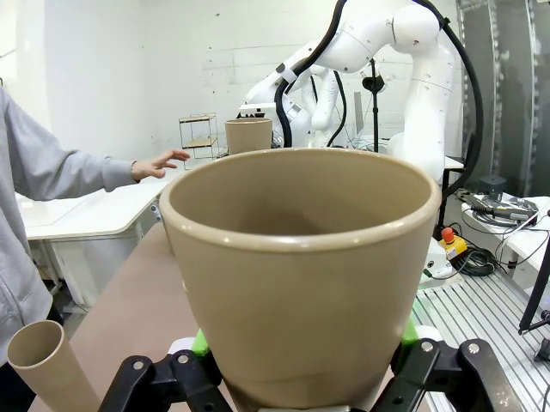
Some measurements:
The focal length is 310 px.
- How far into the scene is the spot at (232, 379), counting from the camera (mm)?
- It's about 94 mm away.
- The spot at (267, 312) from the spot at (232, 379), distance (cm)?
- About 4 cm apart.
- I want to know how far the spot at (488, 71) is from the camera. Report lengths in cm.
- Maybe 277 cm.
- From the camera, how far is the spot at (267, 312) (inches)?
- Maybe 3 in.
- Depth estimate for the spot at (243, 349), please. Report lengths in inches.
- Close to 3 in.
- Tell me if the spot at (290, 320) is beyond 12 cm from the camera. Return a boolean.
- false
